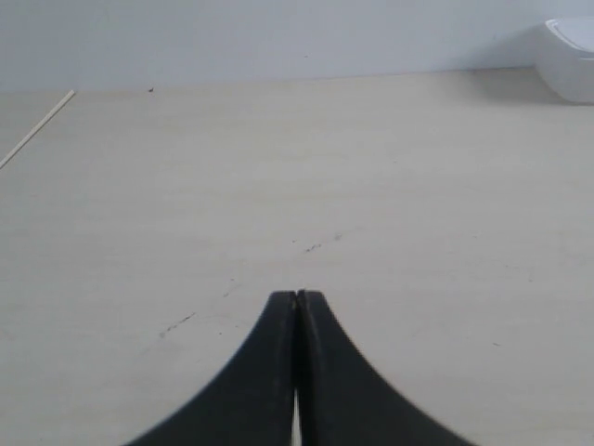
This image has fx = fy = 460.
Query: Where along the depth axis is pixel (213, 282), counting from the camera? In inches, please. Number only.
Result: 14.1
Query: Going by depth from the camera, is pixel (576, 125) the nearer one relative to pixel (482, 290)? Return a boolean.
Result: False
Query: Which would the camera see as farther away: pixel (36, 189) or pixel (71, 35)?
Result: pixel (71, 35)
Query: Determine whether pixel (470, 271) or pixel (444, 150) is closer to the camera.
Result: pixel (470, 271)
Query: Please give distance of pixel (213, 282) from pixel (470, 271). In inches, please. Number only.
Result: 7.8
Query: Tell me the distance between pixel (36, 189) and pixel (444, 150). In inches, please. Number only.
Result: 17.0
